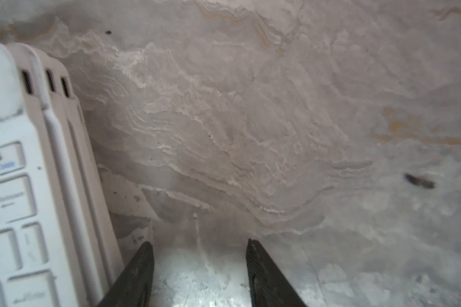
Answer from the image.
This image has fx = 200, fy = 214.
**Question:** From the wrist camera view, is the white keypad seen at (13, 192) on the gripper's left side?
(A) No
(B) Yes
**Answer:** (B) Yes

**Question:** How far is the white keypad seen at (13, 192) displaced vertically from the end effector's aim, in the end effector frame?
(A) up 3.5cm
(B) down 3.5cm
**Answer:** (A) up 3.5cm

